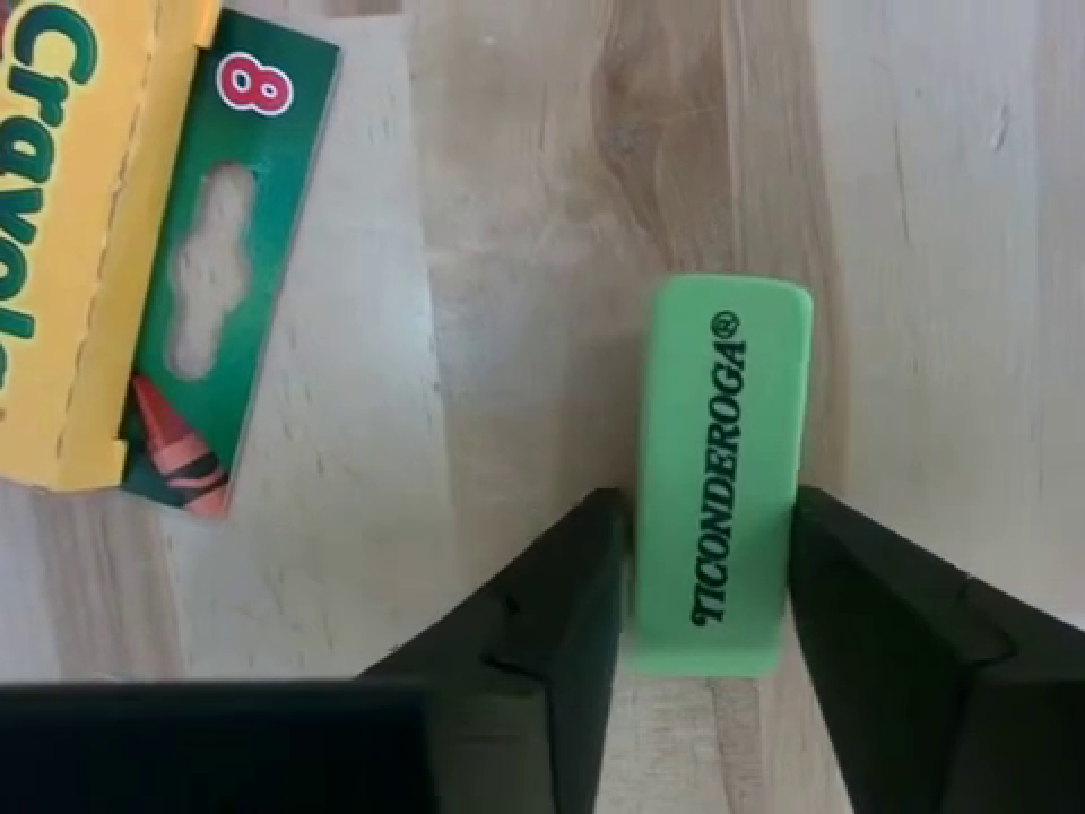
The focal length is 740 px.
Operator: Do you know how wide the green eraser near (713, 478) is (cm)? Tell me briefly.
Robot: Width-wise, the green eraser near (713, 478) comes in at 2 cm.
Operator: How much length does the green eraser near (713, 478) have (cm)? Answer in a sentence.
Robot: In the real world, the longest dimension of the green eraser near (713, 478) is about 5 cm.
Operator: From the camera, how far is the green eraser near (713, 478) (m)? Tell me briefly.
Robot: The green eraser near (713, 478) sits 0.10 m from the camera.
